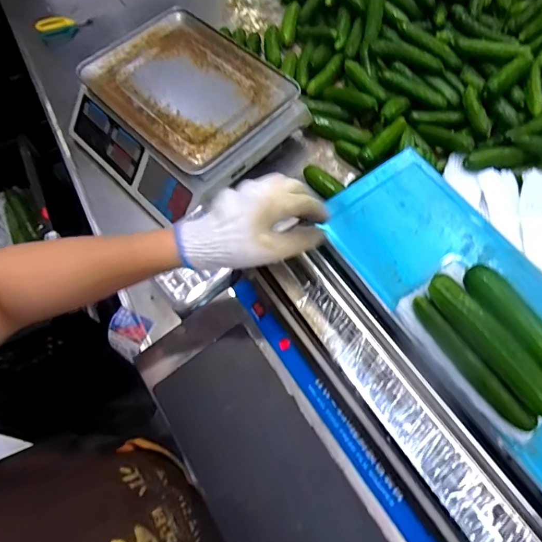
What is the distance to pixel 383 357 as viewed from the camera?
0.428 m

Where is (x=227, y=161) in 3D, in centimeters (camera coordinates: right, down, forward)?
(-6.7, -16.9, 61.8)

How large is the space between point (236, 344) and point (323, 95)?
19.80 inches

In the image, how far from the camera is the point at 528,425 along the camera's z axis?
14.28 inches

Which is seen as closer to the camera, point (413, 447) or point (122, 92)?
point (413, 447)

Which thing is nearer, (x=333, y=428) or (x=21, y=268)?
(x=21, y=268)

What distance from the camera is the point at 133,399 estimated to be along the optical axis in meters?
1.341

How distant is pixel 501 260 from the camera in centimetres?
45.0

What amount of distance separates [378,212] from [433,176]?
9.6cm

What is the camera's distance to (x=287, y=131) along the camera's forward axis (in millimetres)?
664

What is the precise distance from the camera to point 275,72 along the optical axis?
655mm

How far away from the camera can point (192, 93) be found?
672 mm

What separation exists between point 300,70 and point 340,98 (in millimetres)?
99

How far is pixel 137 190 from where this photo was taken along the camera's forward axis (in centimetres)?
69.1

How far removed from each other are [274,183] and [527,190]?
0.462 m

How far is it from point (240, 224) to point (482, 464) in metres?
0.318

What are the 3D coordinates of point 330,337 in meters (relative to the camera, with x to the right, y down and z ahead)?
(0.063, 0.068, 0.429)

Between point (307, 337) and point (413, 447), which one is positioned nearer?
point (413, 447)

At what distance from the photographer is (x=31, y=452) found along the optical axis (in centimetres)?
28.8

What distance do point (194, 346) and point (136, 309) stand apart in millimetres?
173

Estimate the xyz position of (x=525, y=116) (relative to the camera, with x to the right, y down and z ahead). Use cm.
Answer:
(44.8, -27.3, 67.1)

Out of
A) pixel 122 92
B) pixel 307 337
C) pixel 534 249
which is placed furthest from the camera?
pixel 122 92

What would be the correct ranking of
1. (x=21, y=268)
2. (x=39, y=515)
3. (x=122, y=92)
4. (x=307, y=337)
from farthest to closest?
(x=122, y=92)
(x=307, y=337)
(x=21, y=268)
(x=39, y=515)
